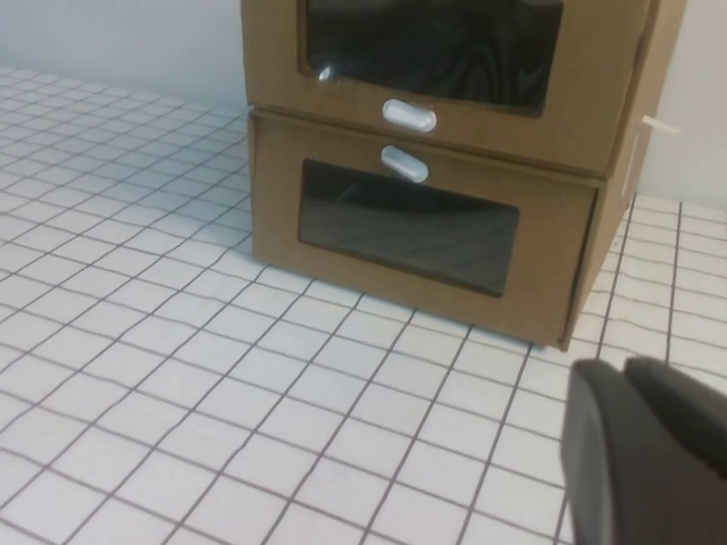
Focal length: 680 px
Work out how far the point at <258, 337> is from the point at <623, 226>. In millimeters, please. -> About 409 millimeters.
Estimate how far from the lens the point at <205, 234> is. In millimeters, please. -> About 674 millimeters.
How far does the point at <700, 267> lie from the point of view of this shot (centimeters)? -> About 64.6 centimeters.
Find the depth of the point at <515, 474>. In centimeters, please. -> About 42.1 centimeters.
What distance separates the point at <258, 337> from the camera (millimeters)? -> About 532 millimeters.
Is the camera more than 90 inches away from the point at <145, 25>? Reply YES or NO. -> NO.
